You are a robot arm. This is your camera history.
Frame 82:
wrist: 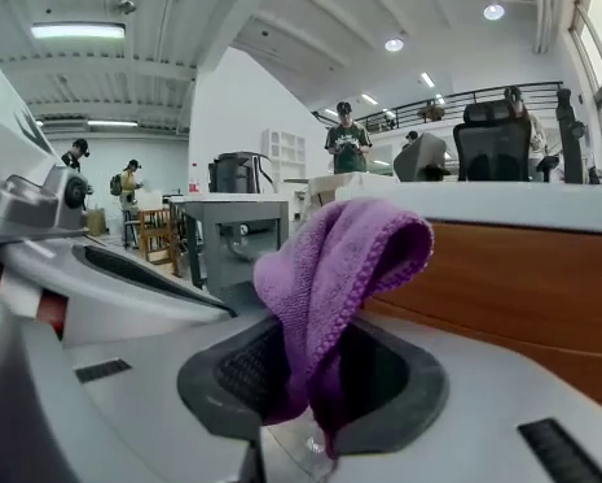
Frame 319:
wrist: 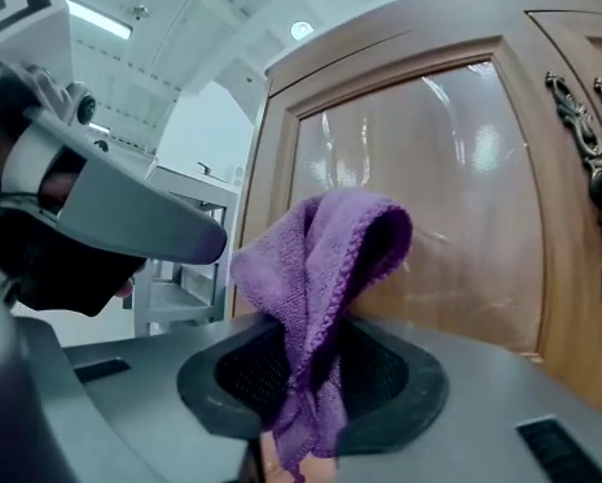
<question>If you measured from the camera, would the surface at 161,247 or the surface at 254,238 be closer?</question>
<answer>surface at 161,247</answer>
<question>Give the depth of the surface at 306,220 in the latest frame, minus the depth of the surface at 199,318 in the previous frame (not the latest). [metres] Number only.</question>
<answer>0.024</answer>
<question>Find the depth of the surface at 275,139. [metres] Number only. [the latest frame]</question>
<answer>0.182</answer>
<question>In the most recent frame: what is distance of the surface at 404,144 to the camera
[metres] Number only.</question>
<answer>0.106</answer>
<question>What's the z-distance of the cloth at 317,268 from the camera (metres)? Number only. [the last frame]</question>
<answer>0.094</answer>
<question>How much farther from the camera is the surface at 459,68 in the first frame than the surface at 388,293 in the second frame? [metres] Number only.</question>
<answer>2.838</answer>
